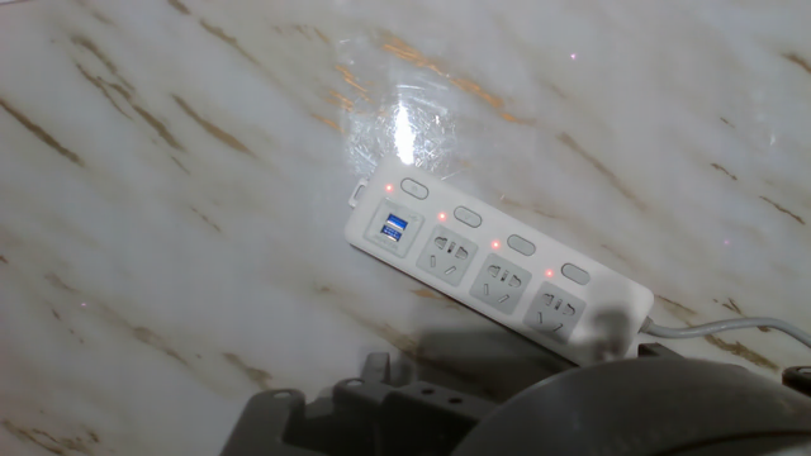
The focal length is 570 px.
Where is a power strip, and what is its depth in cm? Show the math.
Position in the image: (421, 226)
Opposite edges: (354, 190), (633, 337)
Apparent size = √((633 - 354)² + (337 - 190)²) = 315 px
Physical size ≈ 22.5 cm
Depth = focal length · physical size / apparent size = 570 · 22.5 / 315 = 40.7 cm
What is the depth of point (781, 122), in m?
0.42
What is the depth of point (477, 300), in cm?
39.8
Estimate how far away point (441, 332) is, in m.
0.43
